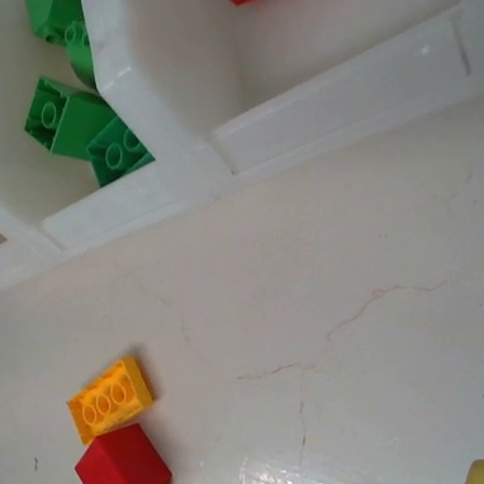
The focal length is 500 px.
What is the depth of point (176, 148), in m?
0.200
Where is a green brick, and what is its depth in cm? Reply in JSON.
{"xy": [67, 117], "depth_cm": 25.6}
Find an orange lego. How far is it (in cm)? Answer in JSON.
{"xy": [118, 395], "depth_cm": 29.4}
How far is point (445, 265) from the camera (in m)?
0.188
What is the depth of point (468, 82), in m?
0.153
